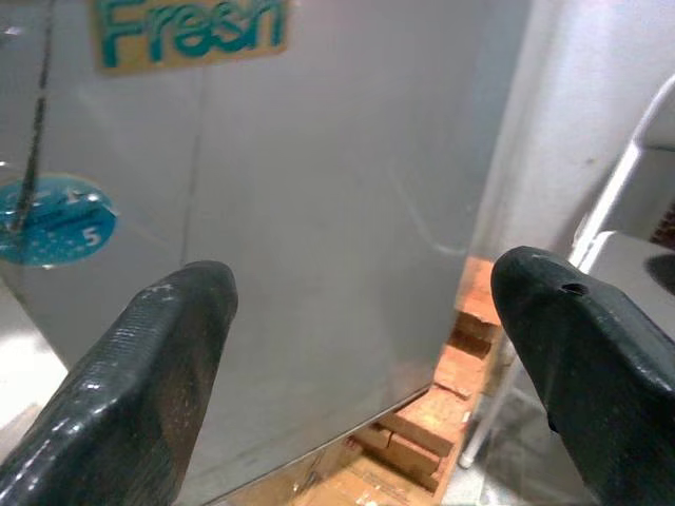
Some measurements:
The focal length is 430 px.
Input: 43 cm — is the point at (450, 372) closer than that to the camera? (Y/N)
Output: N
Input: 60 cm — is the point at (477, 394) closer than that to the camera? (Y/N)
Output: N
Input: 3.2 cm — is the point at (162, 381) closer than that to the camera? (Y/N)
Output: N
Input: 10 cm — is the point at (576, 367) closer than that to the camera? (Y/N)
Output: Y
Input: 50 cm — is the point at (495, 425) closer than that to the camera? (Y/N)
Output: N
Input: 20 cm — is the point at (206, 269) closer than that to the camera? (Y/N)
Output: Y
